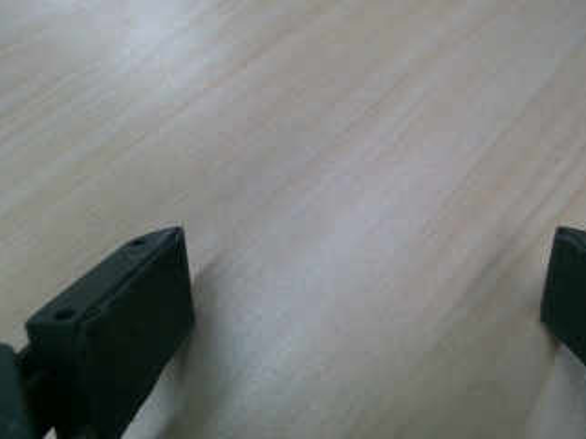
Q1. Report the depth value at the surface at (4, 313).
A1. 4.4 in

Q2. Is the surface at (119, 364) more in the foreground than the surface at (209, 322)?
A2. Yes

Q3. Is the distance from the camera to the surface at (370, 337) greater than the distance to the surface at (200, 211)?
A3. No

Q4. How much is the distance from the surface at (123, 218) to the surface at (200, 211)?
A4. 0.9 in

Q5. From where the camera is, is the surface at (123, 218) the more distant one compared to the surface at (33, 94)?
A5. No

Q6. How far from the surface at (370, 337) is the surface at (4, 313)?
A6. 3.8 in

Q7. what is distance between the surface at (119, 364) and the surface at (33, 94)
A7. 4.9 in

